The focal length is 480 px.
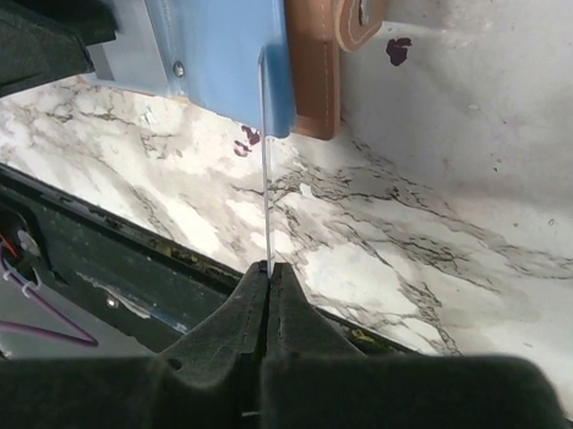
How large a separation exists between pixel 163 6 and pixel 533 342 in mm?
194

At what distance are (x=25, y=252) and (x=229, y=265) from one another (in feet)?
0.936

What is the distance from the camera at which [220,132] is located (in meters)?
0.219

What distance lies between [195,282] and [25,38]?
194 millimetres

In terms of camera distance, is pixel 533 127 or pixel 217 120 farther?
pixel 217 120

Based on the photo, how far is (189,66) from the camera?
0.641 feet

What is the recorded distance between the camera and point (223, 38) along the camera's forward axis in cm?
17.0

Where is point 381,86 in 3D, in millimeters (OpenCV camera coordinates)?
(32, -43, 160)

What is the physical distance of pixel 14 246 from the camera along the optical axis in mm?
465

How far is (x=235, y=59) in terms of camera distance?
0.171 metres

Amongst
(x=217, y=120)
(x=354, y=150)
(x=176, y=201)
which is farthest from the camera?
(x=176, y=201)

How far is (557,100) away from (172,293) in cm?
28.2

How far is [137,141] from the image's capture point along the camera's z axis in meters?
0.262

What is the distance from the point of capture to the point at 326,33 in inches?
5.87

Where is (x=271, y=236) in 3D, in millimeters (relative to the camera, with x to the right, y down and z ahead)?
(-8, 11, 238)

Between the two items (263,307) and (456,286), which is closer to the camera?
(263,307)

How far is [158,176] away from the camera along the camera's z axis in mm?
270

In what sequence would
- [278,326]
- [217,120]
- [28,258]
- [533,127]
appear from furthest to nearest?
[28,258] > [217,120] > [533,127] > [278,326]

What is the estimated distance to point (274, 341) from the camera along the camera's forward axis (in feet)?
0.278

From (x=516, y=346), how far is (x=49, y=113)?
0.290m

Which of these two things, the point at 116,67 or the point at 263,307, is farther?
the point at 116,67

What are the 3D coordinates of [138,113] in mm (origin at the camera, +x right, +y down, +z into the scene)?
(-76, -52, 247)

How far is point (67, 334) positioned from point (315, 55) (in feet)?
1.698
